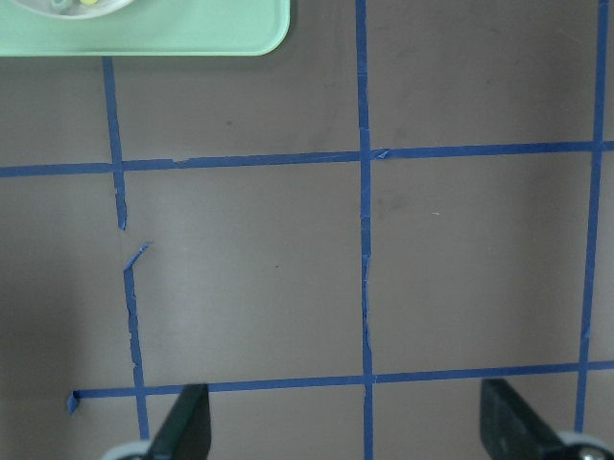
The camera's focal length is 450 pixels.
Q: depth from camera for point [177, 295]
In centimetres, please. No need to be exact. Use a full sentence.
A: From the viewpoint of this photo, point [177, 295] is 47 centimetres away.
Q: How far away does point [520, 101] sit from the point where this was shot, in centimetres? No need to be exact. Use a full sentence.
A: The estimated depth of point [520, 101] from the camera is 45 centimetres.
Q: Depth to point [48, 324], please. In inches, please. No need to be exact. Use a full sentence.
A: Point [48, 324] lies at roughly 19 inches from the camera.
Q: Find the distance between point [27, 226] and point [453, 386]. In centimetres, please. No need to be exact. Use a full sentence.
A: The direct distance between point [27, 226] and point [453, 386] works out to 49 centimetres.
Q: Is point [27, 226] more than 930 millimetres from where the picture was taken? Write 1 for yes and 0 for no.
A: 0
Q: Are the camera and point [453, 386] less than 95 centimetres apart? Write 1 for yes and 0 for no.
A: 1
